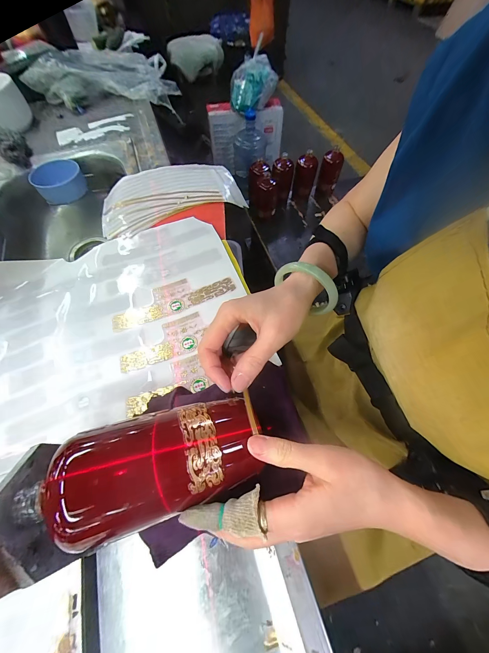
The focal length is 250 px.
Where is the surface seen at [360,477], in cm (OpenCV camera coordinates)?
(8.8, 11.4, 19.0)

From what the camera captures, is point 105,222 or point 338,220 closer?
point 338,220

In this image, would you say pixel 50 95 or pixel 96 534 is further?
pixel 50 95

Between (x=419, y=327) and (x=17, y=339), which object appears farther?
(x=17, y=339)

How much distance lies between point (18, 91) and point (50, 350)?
29.78 inches

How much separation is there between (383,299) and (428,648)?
3.592 ft

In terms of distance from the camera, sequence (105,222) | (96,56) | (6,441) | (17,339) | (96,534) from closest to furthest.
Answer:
1. (96,534)
2. (6,441)
3. (17,339)
4. (105,222)
5. (96,56)

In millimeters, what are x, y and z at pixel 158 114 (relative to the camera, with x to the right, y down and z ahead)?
(-496, -1219, 1445)

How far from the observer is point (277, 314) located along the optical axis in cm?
22.9

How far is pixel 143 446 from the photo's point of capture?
19.7 centimetres

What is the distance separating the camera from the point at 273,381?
0.303m

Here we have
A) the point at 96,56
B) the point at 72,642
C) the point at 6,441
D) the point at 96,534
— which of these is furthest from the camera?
the point at 96,56

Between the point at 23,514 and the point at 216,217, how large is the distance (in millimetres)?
467

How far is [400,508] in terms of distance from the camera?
18.8 cm

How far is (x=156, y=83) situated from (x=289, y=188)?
1.878ft

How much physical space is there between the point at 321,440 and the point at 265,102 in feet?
6.399

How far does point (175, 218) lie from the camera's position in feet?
1.584

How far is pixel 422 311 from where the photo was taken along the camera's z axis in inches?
7.30

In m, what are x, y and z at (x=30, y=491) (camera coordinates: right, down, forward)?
(-0.164, 0.126, 0.192)

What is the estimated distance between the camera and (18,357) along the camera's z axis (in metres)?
0.359

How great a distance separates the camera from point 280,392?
29.4 cm

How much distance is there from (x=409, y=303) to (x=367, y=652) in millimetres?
1083

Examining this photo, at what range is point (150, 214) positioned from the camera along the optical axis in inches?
19.06
